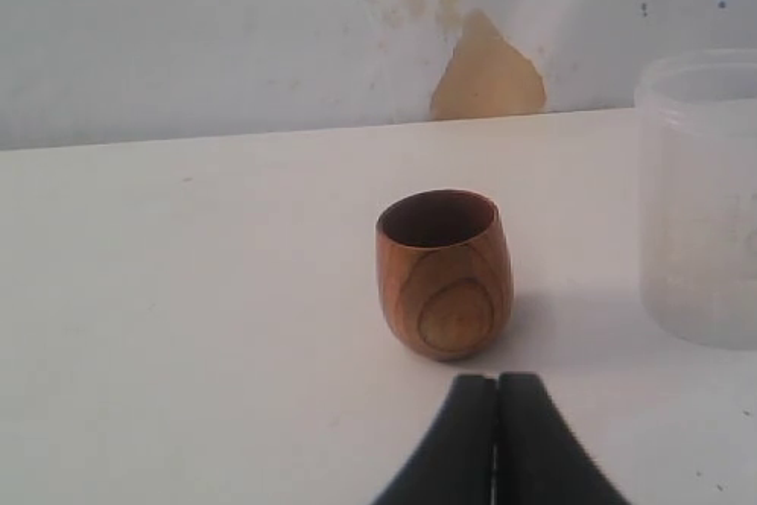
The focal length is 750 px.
How wide must the gripper open to fit around the wooden cup at (443, 273)? Report lengths in mm. Leave out the unit.
70
How far from the camera would you say the wooden cup at (443, 273) is? Report lengths in mm. Leave out the unit.
373
So how far is the frosted translucent plastic cup at (737, 196) from the wooden cup at (443, 273)? Report lengths in mm. Leave out the unit.
148
